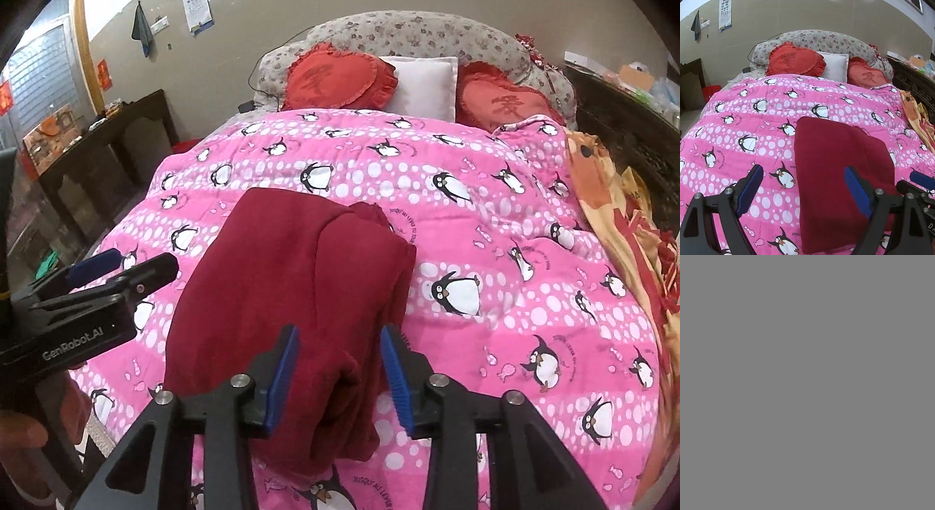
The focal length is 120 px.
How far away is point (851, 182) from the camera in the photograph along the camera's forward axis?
9.5cm

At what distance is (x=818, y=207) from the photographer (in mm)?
135

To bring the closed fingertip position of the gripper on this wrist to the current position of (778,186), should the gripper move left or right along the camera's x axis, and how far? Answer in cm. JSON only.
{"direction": "left", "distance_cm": 5.2}

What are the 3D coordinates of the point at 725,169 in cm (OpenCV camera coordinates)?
(-18.6, 9.2, 21.4)

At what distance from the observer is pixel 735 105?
362 mm

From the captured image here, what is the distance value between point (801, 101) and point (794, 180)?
24.0 centimetres

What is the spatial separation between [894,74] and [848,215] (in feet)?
5.046

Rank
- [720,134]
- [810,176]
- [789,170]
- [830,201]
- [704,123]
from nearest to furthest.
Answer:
[830,201] < [810,176] < [789,170] < [720,134] < [704,123]

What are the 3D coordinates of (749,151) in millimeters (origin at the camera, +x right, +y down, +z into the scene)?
(-140, 57, 263)

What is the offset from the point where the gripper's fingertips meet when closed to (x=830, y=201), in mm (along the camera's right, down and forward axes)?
(38, 59, 12)

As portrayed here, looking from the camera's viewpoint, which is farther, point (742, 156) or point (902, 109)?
point (902, 109)

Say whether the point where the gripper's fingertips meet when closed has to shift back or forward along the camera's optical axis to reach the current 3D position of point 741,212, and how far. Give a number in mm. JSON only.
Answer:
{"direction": "back", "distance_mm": 74}

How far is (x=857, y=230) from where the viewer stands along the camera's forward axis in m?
0.104

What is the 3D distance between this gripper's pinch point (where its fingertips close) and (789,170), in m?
0.127

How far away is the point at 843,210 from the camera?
12.7cm

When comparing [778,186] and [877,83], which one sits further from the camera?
[877,83]

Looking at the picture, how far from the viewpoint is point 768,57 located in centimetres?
83.2

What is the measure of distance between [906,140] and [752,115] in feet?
1.806

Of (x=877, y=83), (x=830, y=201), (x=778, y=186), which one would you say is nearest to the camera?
(x=830, y=201)

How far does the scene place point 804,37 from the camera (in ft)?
2.608

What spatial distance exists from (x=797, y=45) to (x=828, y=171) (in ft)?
3.252

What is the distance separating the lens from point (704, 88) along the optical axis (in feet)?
3.931

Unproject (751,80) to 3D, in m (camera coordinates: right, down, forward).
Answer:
(-0.335, -0.290, 0.639)

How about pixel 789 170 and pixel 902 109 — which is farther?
pixel 902 109

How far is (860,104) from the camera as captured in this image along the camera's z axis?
37.4cm

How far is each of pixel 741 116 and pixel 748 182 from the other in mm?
315

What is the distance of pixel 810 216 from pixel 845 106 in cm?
32.1
